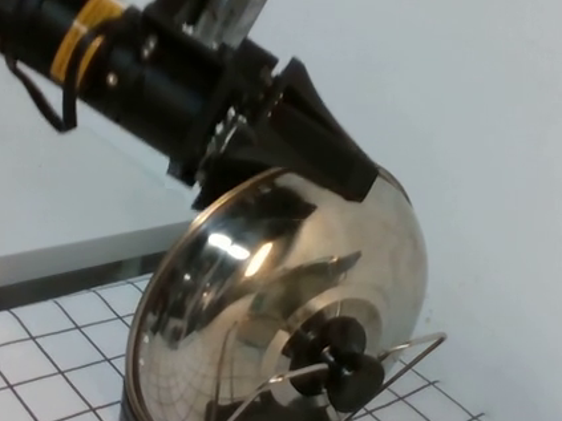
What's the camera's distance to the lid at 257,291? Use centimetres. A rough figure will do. 42cm.
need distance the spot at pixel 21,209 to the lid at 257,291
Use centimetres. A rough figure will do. 46cm.
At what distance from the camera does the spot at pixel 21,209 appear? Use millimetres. 807mm.
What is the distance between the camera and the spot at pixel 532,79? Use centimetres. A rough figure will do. 62cm.
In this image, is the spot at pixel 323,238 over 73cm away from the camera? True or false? False.
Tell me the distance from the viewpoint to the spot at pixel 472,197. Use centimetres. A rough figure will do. 67cm.
